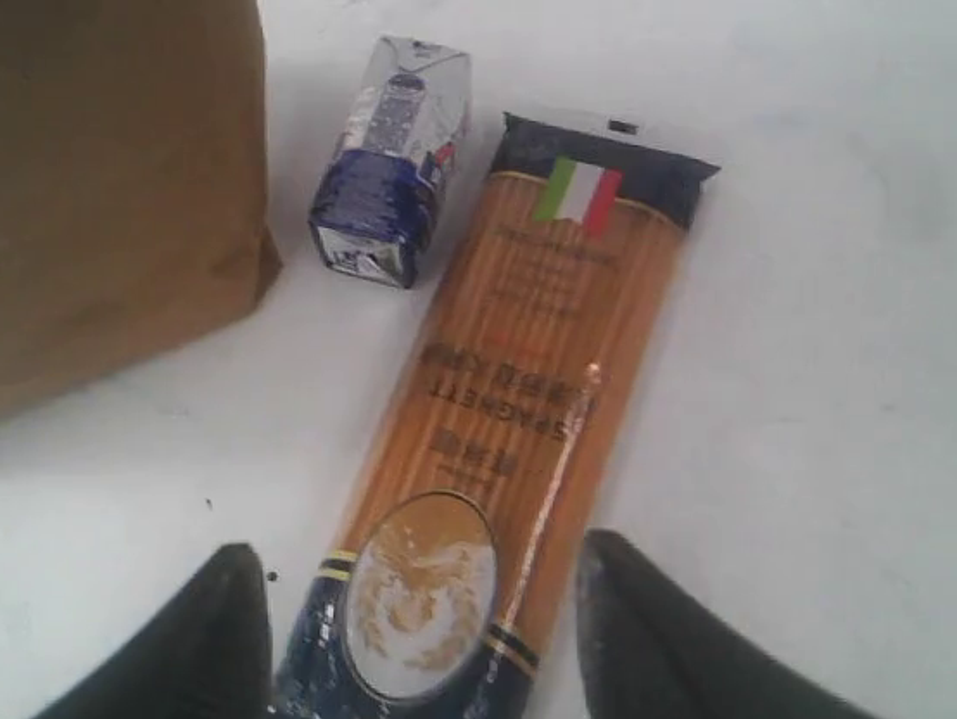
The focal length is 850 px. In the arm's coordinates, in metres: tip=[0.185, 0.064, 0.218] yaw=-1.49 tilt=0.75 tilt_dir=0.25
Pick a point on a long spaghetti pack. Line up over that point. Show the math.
Long spaghetti pack: at (425, 623)
Spot straight below the gripper: (474, 678)
Error right in the picture ≈ -0.017 m
Error up in the picture ≈ 0.017 m
Picture right, in the arm's axes = (cos(yaw), sin(yaw)) = (cos(-1.49), sin(-1.49)) = (0.081, -0.997)
Picture up, in the arm's axes = (-sin(yaw), cos(yaw)) = (0.997, 0.081)
Move = error right · picture right + error up · picture up = -0.017 · (0.081, -0.997) + 0.017 · (0.997, 0.081) = (0.016, 0.018) m
Target = tip + move = (0.185, 0.064) + (0.016, 0.018) = (0.201, 0.082) m
Length of the move = √(0.016² + 0.018²) = 0.024 m
Lined up before moving (within 0.02 m)? 0.024 ≥ 0.02, so no
